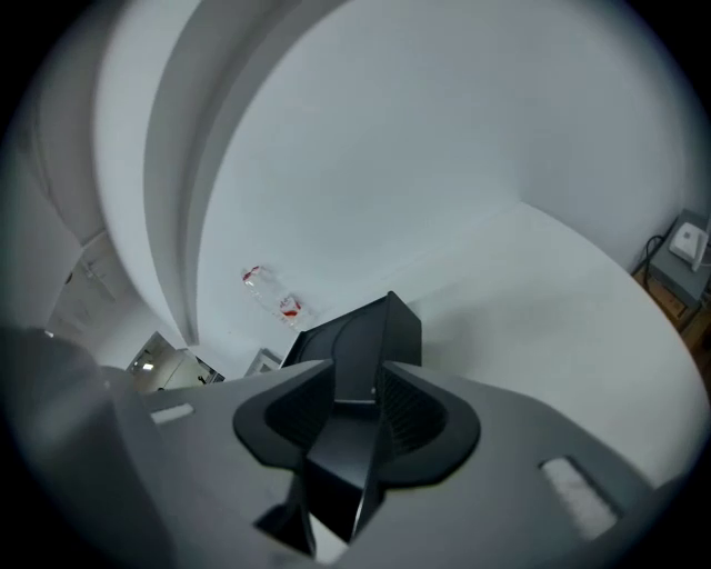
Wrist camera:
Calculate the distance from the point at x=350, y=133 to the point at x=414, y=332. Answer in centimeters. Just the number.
35.7

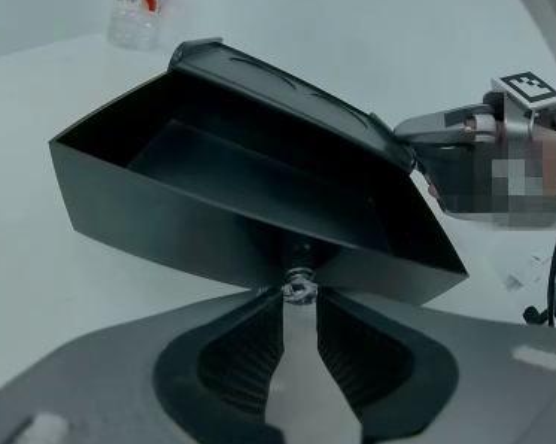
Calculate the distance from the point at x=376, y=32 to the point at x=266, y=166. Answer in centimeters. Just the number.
39.7

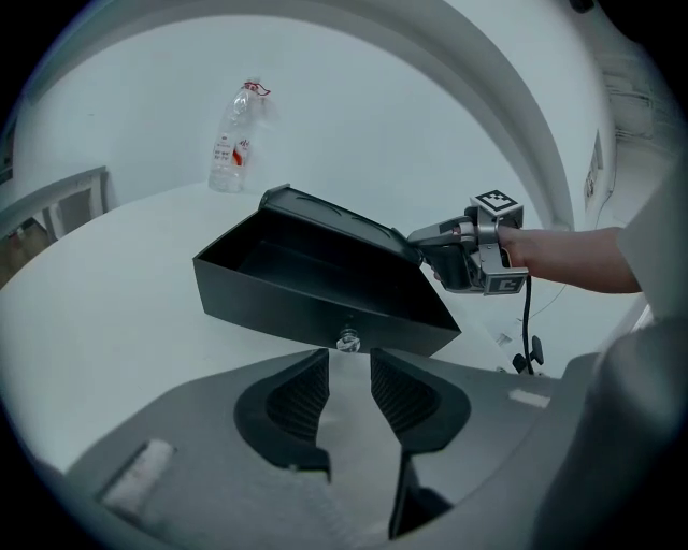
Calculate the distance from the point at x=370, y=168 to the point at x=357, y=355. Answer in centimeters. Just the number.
47.8

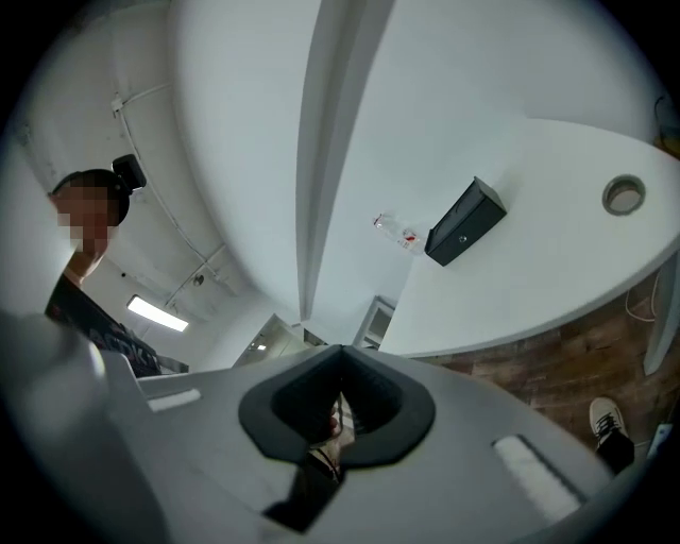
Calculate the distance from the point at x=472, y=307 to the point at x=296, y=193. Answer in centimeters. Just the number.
85.5

